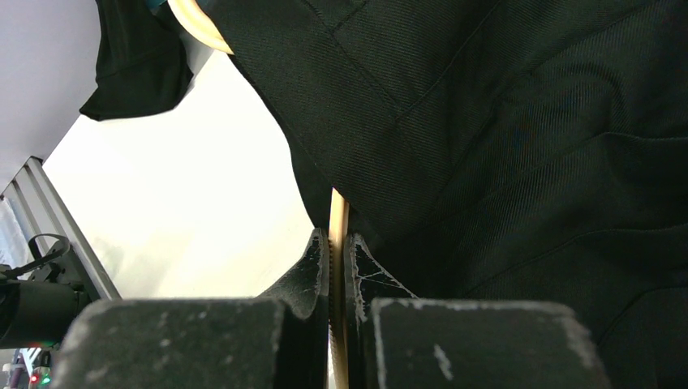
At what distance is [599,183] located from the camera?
171mm

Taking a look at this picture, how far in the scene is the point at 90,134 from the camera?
0.492 metres

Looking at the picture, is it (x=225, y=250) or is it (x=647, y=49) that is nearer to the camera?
(x=647, y=49)

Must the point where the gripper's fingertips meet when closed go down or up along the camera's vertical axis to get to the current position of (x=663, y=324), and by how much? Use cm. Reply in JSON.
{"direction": "down", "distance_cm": 4.7}

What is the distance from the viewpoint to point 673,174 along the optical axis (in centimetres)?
16.9

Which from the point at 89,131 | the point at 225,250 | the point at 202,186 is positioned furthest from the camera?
the point at 89,131

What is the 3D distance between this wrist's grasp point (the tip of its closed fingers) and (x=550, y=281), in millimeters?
118

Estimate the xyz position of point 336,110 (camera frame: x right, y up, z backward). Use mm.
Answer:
(-2, 30, -124)

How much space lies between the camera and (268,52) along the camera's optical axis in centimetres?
12.5

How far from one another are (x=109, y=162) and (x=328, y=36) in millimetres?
440

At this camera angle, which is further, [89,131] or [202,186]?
[89,131]

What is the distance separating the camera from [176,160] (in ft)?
1.294

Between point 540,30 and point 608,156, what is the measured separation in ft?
0.233

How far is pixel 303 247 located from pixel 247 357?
0.860 feet

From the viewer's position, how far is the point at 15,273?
1.059 ft

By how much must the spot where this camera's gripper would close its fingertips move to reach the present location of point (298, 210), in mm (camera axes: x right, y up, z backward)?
(-37, 4, -156)

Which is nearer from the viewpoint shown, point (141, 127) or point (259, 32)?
point (259, 32)

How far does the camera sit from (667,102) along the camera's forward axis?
0.559 ft

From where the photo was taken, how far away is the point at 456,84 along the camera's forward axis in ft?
0.482

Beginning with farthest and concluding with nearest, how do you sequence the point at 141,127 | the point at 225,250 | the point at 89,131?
the point at 89,131 > the point at 141,127 > the point at 225,250

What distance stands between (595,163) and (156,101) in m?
0.449

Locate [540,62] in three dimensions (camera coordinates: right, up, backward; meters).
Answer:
(0.101, 0.067, -0.176)

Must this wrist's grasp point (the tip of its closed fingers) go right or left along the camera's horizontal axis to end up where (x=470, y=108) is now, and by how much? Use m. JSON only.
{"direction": "right", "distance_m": 0.063}

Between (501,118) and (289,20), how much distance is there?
11.9 centimetres

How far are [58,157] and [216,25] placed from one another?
0.531m

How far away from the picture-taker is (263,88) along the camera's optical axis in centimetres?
12.7

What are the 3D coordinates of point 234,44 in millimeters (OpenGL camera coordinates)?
(-39, 55, -128)
